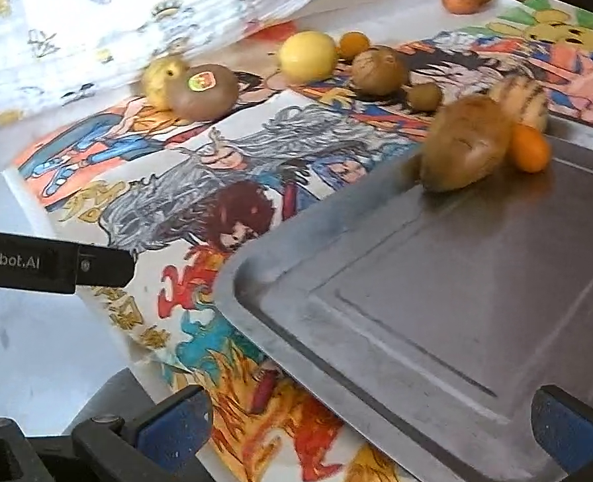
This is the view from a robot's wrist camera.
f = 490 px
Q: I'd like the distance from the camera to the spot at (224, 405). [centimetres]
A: The depth is 19.5 cm.
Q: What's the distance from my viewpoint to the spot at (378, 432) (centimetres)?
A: Estimated at 16.5 cm.
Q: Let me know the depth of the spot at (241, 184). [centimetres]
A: The depth is 32.6 cm.
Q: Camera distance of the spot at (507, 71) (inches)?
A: I'd estimate 17.9 in.
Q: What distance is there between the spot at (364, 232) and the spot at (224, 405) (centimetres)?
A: approx 13.1 cm
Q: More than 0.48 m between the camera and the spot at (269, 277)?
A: No.
